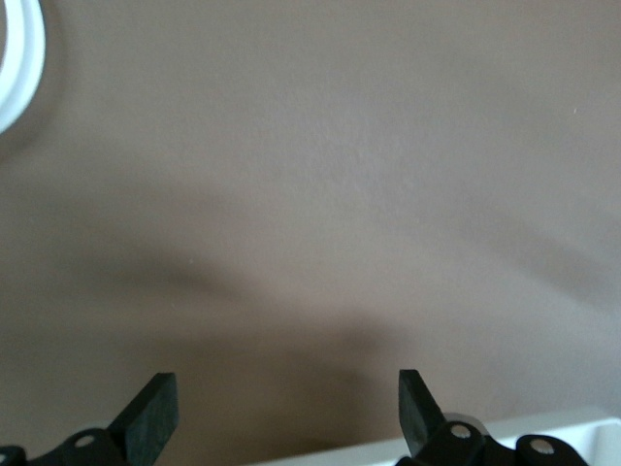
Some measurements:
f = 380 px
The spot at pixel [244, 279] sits 11.1 inches from the camera.
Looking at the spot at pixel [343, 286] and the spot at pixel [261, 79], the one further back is the spot at pixel [343, 286].
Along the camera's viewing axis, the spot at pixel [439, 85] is 11.2 inches out.
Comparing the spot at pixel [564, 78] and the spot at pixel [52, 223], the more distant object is the spot at pixel [564, 78].
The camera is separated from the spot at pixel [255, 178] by 10.5 inches.
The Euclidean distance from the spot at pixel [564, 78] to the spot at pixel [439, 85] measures 4.5 inches.
